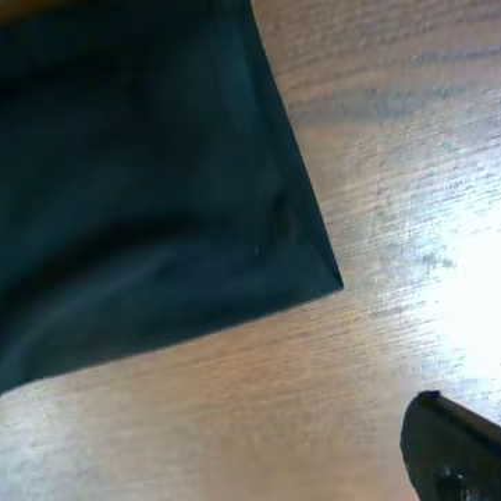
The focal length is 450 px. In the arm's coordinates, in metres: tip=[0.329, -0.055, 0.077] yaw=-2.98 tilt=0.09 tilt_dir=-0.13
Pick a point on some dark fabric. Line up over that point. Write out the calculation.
Dark fabric: pixel (46, 215)
Going straight down, the gripper lands at: (215, 256)
Error right in the picture ≈ -0.064 m
Error up in the picture ≈ 0.014 m
Picture right, in the arm's axes = (cos(yaw), sin(yaw)) = (cos(-2.98), sin(-2.98)) = (-0.987, -0.161)
Picture up, in the arm's axes = (-sin(yaw), cos(yaw)) = (0.161, -0.987)
Move = error right · picture right + error up · picture up = -0.064 · (-0.987, -0.161) + 0.014 · (0.161, -0.987) = (0.065, -0.004) m
Goal = tip + move = (0.329, -0.055) + (0.065, -0.004) = (0.394, -0.059) m
Distance to move = √(0.065² + (-0.004)²) = 0.065 m
Lined up already (within 0.02 m)? 0.065 ≥ 0.02, so no
